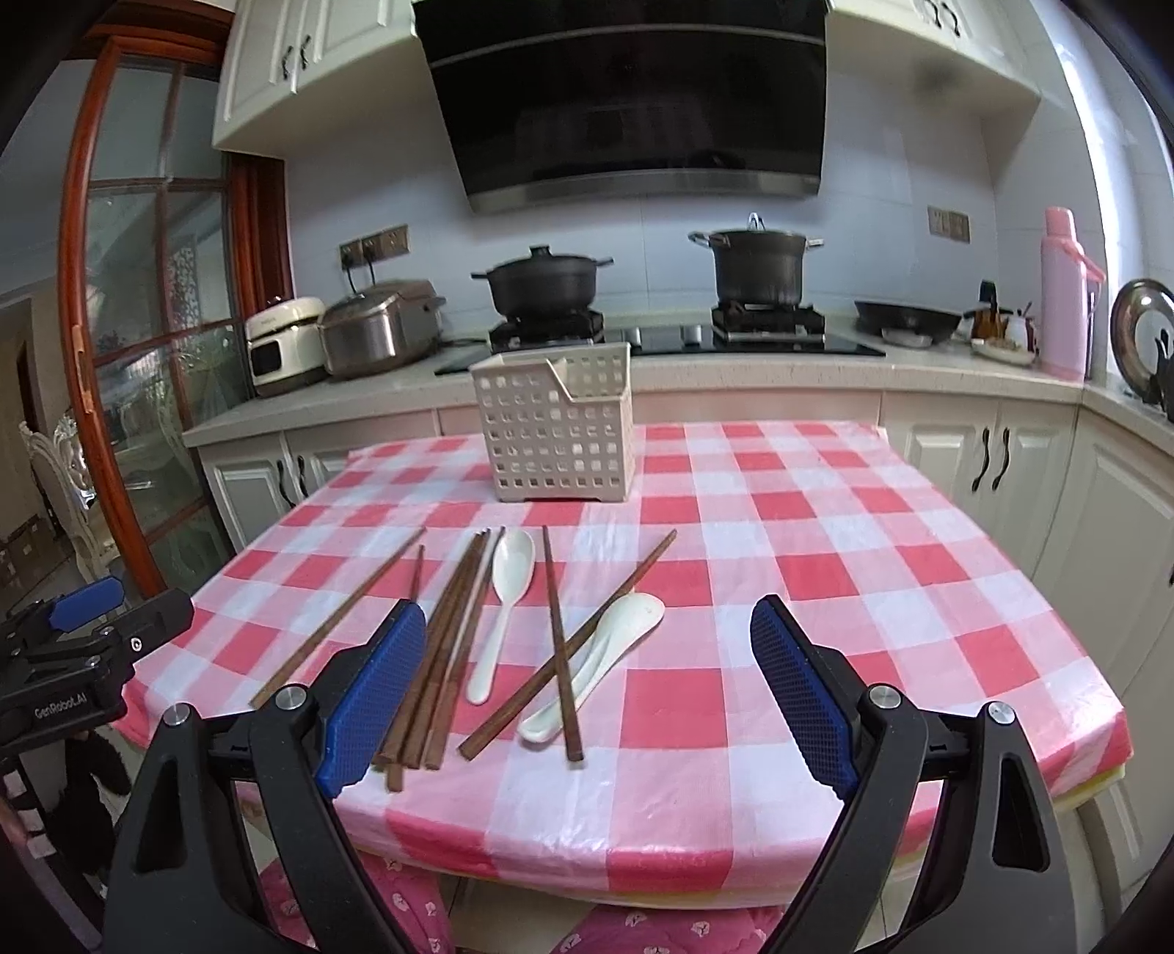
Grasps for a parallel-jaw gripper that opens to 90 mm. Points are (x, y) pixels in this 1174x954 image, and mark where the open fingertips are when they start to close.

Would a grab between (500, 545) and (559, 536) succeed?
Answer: No

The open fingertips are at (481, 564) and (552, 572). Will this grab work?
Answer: Yes

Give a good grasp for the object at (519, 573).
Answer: [[484, 568], [547, 558]]

